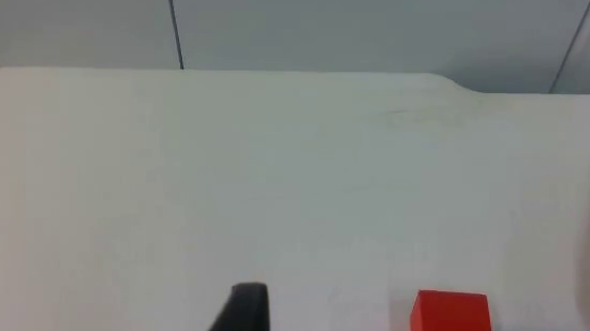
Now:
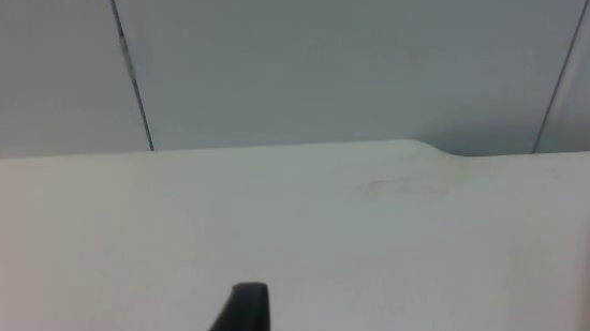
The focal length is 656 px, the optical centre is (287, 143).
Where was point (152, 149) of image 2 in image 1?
[182, 67]
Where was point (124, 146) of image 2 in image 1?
[156, 62]
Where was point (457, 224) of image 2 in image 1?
[471, 155]
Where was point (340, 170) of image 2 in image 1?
[362, 99]
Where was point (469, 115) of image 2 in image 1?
[491, 52]
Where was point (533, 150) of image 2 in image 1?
[550, 92]
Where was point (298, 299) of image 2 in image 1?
[316, 212]
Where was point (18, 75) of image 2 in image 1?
out of view
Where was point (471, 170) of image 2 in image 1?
[488, 106]
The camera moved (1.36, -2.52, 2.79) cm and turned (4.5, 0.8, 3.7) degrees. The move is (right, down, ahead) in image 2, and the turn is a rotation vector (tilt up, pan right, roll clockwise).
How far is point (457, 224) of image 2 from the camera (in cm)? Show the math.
Match in image 1: (471, 155)
Lens distortion: small
Without the rotation = (471, 155) rotated by (-4.5, -0.8, -3.7) degrees = (464, 195)
Disparity in y = 195 - 224 = -29 px
Pixels from centre = 195 - 143 = 52 px
Depth = (focal length * move down - pixels from centre * move ahead) / disparity = (656 * (-2.52) - 52 * 2.79) / (-29) = (-1653.12 - 145.08) / (-29) = -1798.2 / (-29) = 62.0 cm
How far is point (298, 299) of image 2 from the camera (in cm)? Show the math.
Match in image 1: (316, 212)
Lens distortion: small
Without the rotation = (316, 212) rotated by (-4.5, -0.8, -3.7) degrees = (313, 263)
Disparity in y = 263 - 299 = -36 px
Pixels from centre = 263 - 143 = 120 px
Depth = (focal length * move down - pixels from centre * move ahead) / disparity = (656 * (-2.52) - 120 * 2.79) / (-36) = (-1653.12 - 334.8) / (-36) = -1987.92 / (-36) = 55.2 cm
